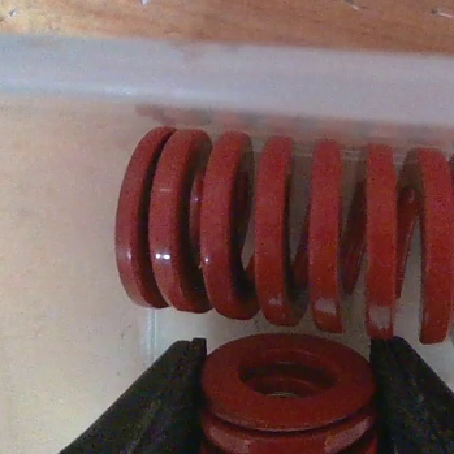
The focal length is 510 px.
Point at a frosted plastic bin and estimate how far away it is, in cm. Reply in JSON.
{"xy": [5, 334], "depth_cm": 11.5}
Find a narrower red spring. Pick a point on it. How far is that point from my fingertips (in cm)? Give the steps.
Where the fingertips would meet: pixel (288, 362), depth ≈ 9.5 cm
Narrower red spring: pixel (185, 207), depth ≈ 8.2 cm
Forward = object depth − fingertip depth = 8.2 − 9.5 = -1.3 cm
Right of the fingertips ≈ -1.7 cm
Down from the fingertips ≈ -3.0 cm
Distance = √(forward² + right² + down²) = √((-1.3)² + (-1.7)² + (-3.0)²) = 3.7 cm
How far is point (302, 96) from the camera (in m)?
0.094
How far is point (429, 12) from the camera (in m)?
0.089
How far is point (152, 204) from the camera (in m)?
0.080
